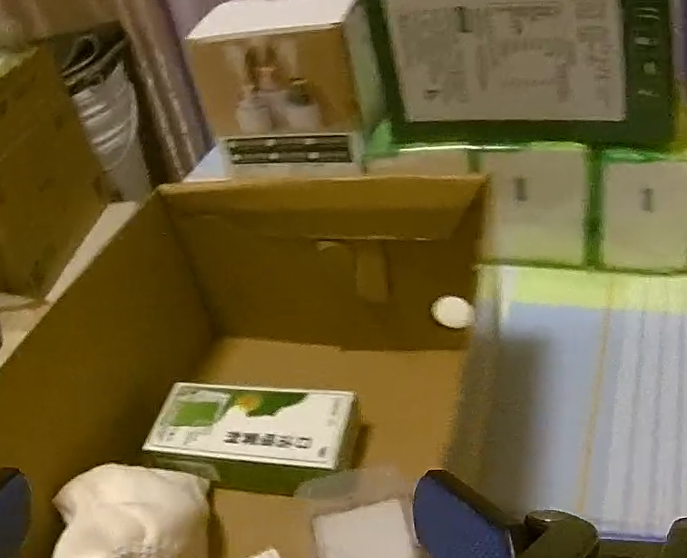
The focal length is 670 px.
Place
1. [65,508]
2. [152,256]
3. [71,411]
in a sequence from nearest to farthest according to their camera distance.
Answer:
[65,508] < [71,411] < [152,256]

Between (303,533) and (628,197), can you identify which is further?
(628,197)

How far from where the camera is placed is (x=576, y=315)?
1.480ft

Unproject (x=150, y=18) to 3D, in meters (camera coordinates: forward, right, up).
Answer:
(1.520, -0.446, 0.639)

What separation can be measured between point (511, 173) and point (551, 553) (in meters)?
0.402

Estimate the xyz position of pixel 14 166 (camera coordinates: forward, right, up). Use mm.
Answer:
(1150, -602, 218)

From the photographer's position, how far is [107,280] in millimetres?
378

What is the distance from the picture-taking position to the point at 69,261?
130.2 cm

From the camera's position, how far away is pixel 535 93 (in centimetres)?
42.7

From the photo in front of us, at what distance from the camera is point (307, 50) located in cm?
48.7

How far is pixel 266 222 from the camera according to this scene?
419 millimetres

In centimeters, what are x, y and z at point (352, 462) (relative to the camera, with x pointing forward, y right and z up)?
(38.5, 0.7, -10.5)

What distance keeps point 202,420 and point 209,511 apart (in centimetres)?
6.0

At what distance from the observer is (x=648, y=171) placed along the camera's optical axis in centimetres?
42.3

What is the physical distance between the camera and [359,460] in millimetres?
385

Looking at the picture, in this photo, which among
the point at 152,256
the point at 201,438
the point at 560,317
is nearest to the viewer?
the point at 201,438

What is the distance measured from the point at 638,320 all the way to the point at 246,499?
0.926 ft

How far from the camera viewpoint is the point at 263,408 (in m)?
0.386

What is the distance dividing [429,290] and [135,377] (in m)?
0.188

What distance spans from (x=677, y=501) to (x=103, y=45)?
1.513 m

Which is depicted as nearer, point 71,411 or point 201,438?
point 71,411

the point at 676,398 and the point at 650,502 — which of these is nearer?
the point at 650,502

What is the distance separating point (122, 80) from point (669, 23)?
54.51 inches
